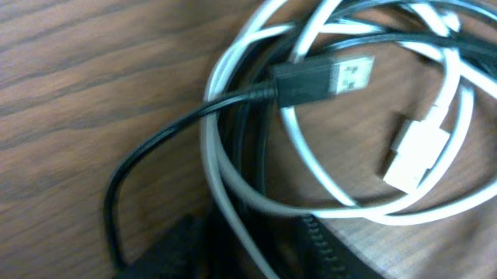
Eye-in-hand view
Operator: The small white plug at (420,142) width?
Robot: 18 millimetres
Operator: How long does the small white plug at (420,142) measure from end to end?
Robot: 30 millimetres
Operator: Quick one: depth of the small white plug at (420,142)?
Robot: 101 millimetres
